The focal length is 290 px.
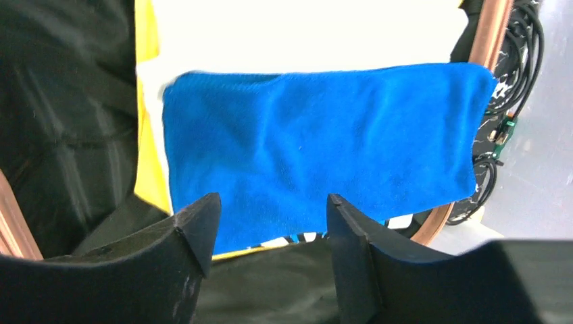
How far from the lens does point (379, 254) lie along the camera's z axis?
7.0 centimetres

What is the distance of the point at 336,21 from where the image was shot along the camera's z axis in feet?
0.71

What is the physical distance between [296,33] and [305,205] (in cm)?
14.1

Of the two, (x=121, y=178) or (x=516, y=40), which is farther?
(x=516, y=40)

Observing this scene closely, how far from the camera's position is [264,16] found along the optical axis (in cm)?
19.3

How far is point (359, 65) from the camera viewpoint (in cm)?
23.5

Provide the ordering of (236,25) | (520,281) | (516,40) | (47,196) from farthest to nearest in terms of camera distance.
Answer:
(516,40) > (47,196) > (236,25) > (520,281)

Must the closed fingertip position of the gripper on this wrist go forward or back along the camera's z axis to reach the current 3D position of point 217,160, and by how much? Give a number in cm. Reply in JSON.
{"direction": "forward", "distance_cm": 7.3}

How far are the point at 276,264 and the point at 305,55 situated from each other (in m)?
0.23

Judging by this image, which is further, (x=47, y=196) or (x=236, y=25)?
(x=47, y=196)

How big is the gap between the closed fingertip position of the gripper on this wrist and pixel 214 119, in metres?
0.09

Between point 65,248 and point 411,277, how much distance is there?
0.933ft

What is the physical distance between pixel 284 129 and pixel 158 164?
104mm

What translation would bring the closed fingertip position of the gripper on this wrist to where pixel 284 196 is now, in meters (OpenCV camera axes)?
(0.005, 0.010, 0.106)

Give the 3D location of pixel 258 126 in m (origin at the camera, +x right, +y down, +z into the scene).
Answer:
(-0.021, -0.029, 0.220)

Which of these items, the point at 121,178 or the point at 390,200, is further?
the point at 390,200

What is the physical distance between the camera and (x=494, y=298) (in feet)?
0.12

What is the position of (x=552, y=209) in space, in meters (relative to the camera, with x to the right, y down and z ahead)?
(0.471, 0.079, 0.514)

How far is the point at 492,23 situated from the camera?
27.1 cm

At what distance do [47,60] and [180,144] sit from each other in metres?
0.10

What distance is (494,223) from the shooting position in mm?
609

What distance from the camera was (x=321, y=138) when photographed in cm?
24.3

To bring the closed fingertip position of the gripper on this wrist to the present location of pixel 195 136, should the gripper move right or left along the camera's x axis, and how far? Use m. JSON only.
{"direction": "left", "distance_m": 0.057}

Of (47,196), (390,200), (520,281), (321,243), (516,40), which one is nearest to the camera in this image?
(520,281)

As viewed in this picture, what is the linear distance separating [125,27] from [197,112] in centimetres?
9.4

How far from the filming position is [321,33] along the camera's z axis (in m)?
0.21

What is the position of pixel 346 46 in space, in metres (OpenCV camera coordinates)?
(0.046, -0.092, 0.226)
